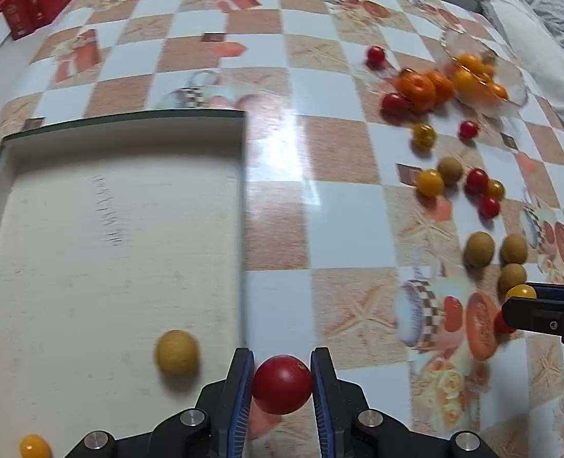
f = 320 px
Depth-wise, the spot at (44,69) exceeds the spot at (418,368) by 2.8 inches.
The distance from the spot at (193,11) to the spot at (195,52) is 4.0 inches.
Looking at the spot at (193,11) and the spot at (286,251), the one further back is the spot at (193,11).
